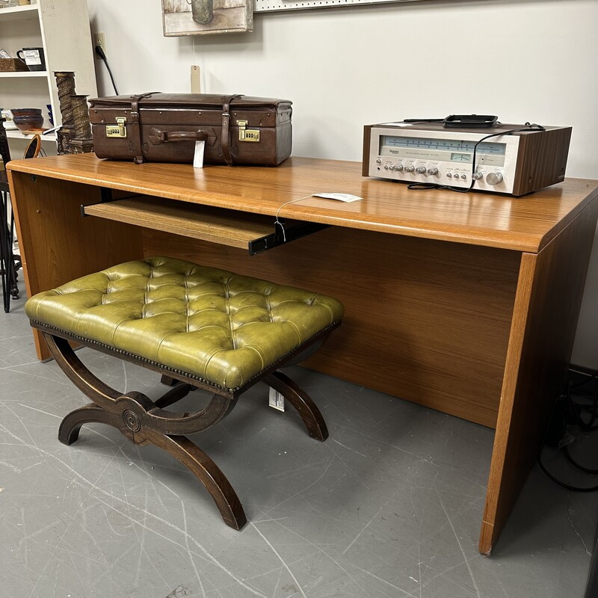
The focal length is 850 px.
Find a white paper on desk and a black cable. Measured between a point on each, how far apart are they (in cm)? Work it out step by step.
White paper on desk: pixel (337, 196), depth ≈ 167.8 cm
Black cable: pixel (473, 160), depth ≈ 170.1 cm
Gap in the image plane ≈ 28.4 cm
Depth gap = 170.1 − 167.8 = 2.3 cm
Total distance = √(gap in the image plane² + depth gap²) = √(28.4² + 2.3²) = 28.5 cm
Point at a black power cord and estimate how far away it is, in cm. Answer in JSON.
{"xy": [108, 66], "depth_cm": 279.6}
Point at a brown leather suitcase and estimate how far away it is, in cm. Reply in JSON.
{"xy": [190, 125], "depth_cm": 208.3}
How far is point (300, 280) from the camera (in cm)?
226.7
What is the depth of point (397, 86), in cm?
214.2
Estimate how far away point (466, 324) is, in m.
2.01
